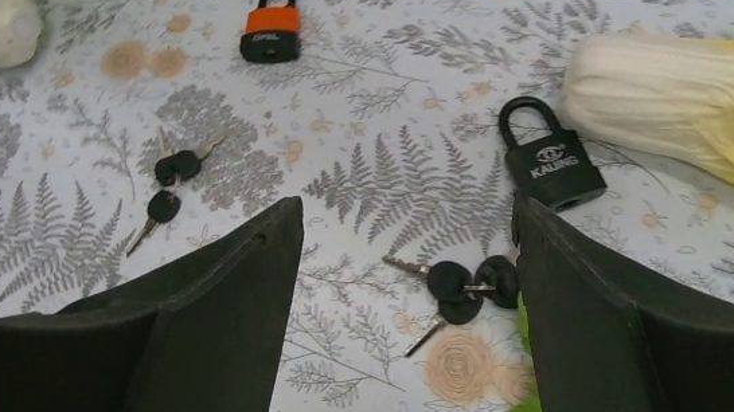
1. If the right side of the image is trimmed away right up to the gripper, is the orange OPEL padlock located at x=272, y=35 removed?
no
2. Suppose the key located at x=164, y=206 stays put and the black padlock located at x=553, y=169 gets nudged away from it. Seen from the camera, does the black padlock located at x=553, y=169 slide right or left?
right
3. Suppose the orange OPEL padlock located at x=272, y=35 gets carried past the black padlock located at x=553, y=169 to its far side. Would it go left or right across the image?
right
